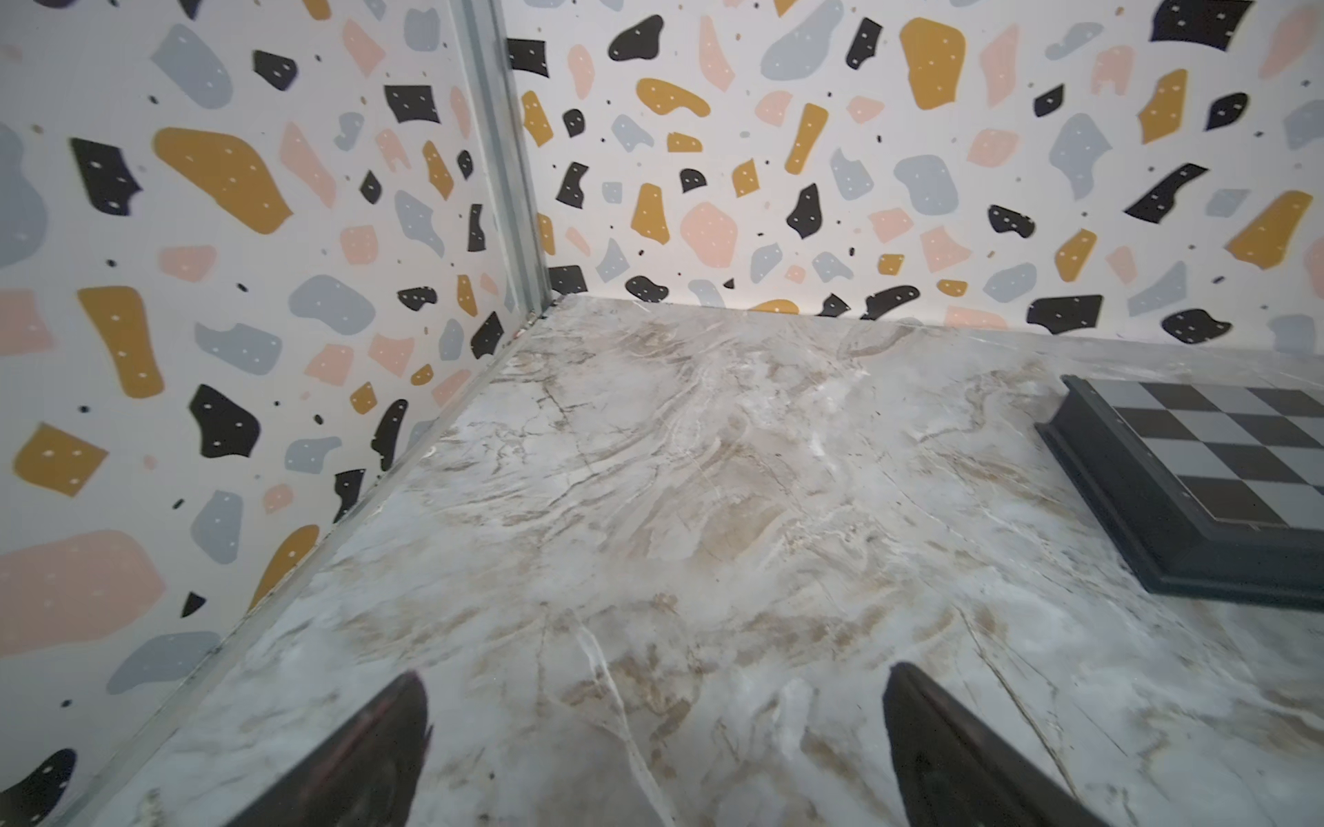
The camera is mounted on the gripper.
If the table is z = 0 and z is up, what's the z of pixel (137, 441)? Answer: approximately 0.068m
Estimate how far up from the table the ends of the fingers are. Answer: approximately 0.108m
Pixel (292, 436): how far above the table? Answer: approximately 0.022m
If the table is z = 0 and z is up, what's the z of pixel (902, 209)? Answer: approximately 0.080m
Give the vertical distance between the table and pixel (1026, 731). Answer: approximately 0.000m
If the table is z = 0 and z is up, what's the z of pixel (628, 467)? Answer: approximately 0.000m
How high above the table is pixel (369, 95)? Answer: approximately 0.181m
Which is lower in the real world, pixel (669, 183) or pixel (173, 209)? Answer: pixel (669, 183)
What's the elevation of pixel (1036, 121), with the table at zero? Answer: approximately 0.141m
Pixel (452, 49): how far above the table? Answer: approximately 0.201m
